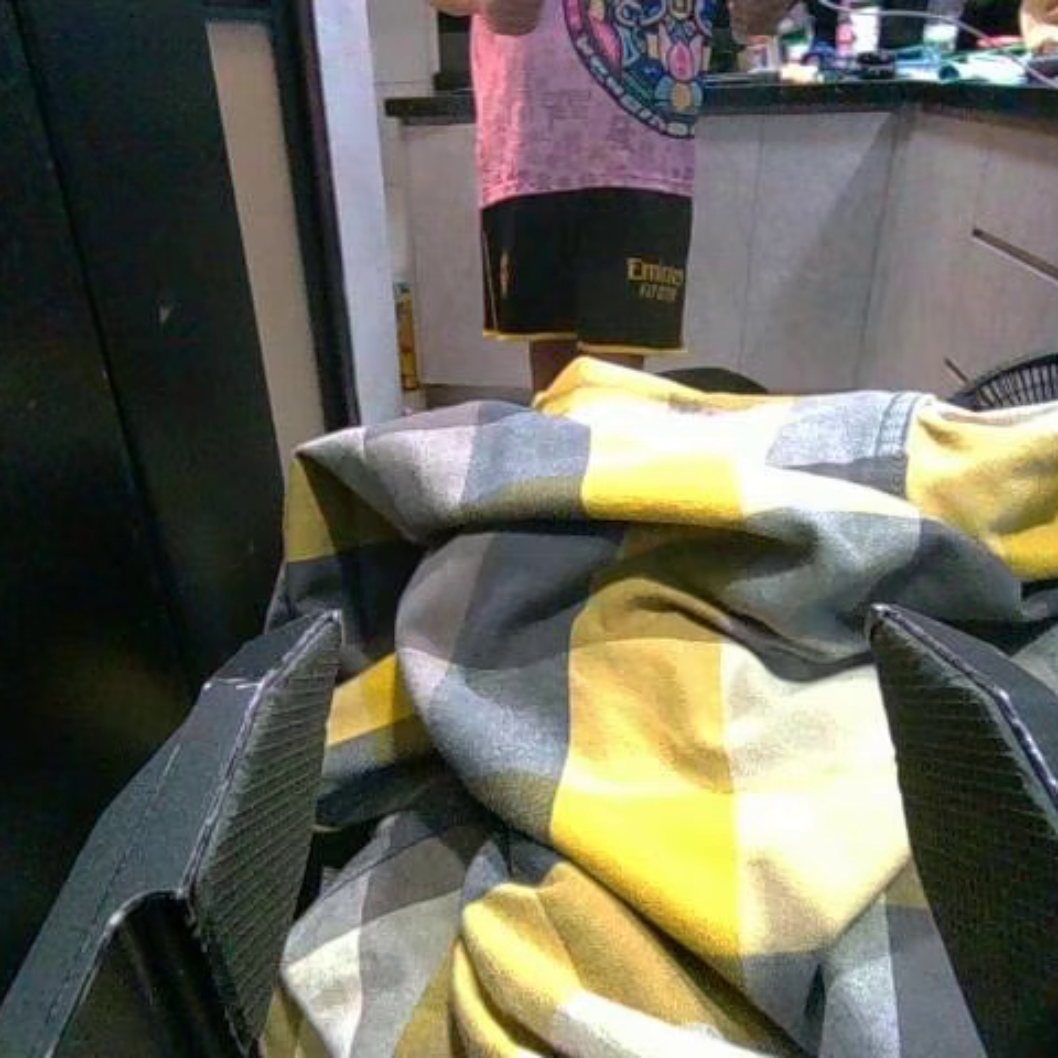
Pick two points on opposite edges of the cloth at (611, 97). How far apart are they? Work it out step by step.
Real span: about 29.9 cm
Edges: (476, 105), (703, 93)
Span in the image = sqrt((703 - 476)^2 + (105 - 93)^2) = 227 px
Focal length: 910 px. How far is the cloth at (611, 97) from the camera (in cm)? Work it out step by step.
Distance = focal length * real span / span in the image = 910 * 29.9 / 227 = 119.9 cm
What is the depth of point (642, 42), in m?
1.136
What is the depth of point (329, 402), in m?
1.098
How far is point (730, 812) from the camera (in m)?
0.167
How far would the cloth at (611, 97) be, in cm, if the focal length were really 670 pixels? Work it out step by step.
Distance = focal length * real span / span in the image = 670 * 29.9 / 227 = 88.3 cm
